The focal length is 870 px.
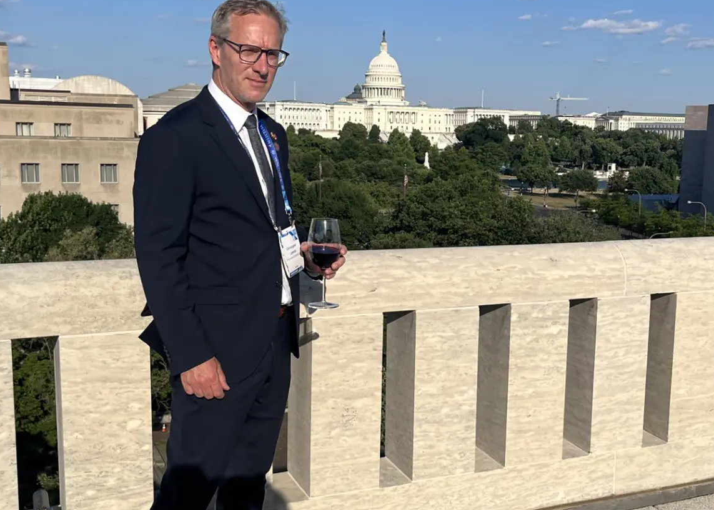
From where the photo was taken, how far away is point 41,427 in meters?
17.6

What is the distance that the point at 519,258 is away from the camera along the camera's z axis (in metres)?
3.29

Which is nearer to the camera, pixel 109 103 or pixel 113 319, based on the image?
pixel 113 319

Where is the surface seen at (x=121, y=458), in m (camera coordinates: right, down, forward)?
(-0.74, 0.65, 2.83)

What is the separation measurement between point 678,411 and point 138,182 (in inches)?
101

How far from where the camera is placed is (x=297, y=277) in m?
2.65

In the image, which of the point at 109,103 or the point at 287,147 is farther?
the point at 109,103

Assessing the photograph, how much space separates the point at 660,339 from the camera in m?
3.64

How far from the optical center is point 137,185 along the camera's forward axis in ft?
7.18

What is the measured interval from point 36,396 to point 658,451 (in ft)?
55.7

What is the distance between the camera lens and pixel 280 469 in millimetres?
3745

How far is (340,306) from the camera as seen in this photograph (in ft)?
9.85

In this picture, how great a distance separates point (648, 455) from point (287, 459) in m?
1.54

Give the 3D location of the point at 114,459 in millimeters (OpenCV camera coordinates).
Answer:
(-764, 648, 2826)

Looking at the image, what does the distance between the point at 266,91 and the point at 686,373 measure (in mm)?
2250

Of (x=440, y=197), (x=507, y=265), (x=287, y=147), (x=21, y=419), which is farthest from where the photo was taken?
(x=440, y=197)

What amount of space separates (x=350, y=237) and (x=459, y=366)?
2446 inches

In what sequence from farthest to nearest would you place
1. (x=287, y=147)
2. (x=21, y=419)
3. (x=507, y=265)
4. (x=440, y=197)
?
(x=440, y=197)
(x=21, y=419)
(x=507, y=265)
(x=287, y=147)

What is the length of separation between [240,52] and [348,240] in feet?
206

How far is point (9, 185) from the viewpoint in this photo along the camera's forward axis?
52.0 m

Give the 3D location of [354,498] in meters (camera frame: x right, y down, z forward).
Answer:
(-0.01, 0.89, 3.19)

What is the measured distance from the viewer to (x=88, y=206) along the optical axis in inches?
1737

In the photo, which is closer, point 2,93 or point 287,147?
point 287,147
